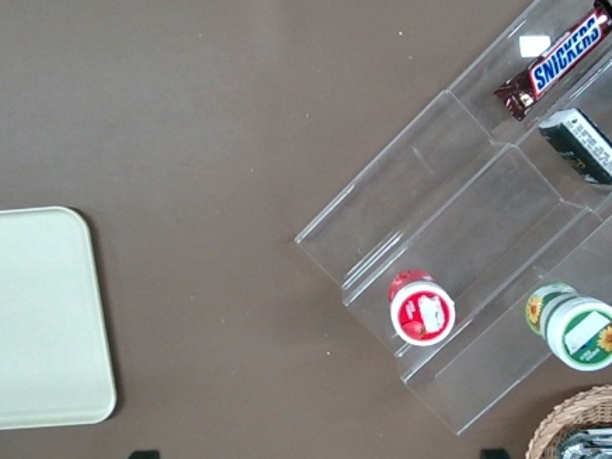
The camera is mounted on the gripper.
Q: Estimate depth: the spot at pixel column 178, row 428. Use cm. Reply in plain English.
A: The range from the camera to the spot at pixel column 178, row 428 is 66.7 centimetres.
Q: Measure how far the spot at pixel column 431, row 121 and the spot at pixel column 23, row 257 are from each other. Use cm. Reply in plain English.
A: The spot at pixel column 23, row 257 lies at a distance from the spot at pixel column 431, row 121 of about 47.8 centimetres.
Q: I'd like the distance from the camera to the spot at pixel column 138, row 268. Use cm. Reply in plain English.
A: The spot at pixel column 138, row 268 has a depth from the camera of 65.0 centimetres.
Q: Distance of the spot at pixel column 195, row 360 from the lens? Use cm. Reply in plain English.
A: Along the camera's viewing axis, the spot at pixel column 195, row 360 is 65.6 centimetres out.
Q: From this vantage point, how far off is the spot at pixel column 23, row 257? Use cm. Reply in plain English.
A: The photo places the spot at pixel column 23, row 257 at a depth of 66.1 centimetres.
